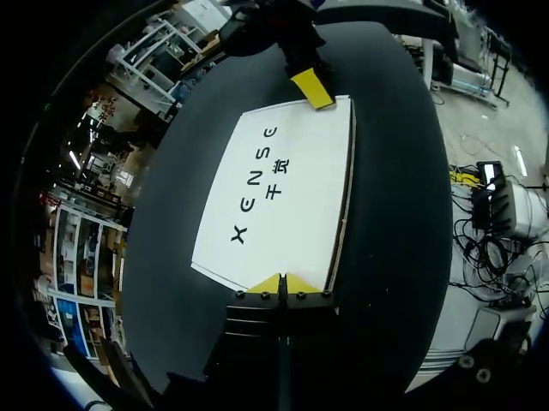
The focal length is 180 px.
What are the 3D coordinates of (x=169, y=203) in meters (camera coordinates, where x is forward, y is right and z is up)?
(0.320, -0.232, 0.017)

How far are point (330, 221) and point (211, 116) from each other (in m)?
0.379

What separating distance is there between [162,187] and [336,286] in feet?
1.369

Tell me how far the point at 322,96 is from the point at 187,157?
31.0 cm

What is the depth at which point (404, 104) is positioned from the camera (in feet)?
0.519

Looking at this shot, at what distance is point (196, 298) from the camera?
21.6 centimetres

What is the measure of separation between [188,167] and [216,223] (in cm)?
22.6

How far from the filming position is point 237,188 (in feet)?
0.546

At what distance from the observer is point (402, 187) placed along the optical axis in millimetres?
141

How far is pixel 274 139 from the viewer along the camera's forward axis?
165mm

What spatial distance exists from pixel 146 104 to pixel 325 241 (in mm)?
3524

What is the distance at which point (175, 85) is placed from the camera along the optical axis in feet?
6.371

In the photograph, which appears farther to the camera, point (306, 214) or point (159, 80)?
point (159, 80)

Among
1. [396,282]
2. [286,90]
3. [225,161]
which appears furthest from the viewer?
[286,90]

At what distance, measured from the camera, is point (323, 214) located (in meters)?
0.123

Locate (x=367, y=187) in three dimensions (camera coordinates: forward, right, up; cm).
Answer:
(15.8, 8.1, 2.4)

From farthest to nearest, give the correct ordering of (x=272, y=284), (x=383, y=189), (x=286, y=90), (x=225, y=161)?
(x=286, y=90)
(x=225, y=161)
(x=383, y=189)
(x=272, y=284)

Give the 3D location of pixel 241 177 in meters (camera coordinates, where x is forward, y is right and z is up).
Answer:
(0.168, -0.039, 0.033)

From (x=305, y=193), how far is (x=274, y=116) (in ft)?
0.347

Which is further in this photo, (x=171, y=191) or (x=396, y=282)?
(x=171, y=191)

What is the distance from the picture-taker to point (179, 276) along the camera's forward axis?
0.245 meters

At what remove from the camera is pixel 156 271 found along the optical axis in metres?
0.285

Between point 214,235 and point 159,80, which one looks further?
point 159,80
